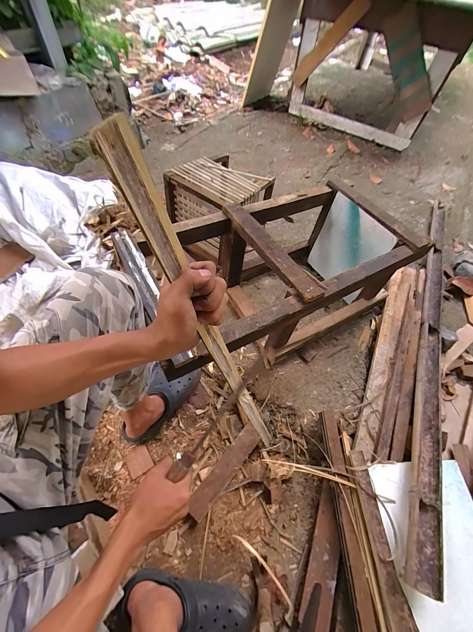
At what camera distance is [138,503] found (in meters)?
0.383

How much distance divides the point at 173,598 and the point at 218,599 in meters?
0.101

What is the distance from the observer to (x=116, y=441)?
768 mm

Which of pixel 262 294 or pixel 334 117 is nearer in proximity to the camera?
pixel 262 294

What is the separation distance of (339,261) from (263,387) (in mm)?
583

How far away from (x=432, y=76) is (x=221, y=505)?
253.7 cm

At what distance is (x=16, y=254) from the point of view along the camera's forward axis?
1.023 meters

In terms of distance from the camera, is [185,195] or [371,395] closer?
[371,395]

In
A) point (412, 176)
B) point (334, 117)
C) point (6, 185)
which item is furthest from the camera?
point (334, 117)

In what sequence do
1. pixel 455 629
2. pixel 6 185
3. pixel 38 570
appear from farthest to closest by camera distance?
pixel 6 185 → pixel 455 629 → pixel 38 570

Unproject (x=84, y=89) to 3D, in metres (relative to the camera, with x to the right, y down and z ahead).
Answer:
(-0.760, -1.131, 1.323)

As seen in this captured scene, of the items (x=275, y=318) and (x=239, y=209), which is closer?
(x=275, y=318)

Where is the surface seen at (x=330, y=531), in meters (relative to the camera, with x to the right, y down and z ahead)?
(0.225, 0.516, 0.633)

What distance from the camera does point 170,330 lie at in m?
0.269

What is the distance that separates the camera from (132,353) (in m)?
0.303

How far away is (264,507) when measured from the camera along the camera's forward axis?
27.53 inches

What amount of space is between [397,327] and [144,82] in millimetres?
2581

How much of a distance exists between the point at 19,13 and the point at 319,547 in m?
2.295

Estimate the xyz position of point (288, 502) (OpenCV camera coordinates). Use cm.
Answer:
(13.9, 49.7, 70.5)

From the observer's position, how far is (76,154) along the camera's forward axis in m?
1.437

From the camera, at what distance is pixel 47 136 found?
1.301m

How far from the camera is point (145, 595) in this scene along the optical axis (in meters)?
0.525

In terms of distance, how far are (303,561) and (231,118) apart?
2.877 metres
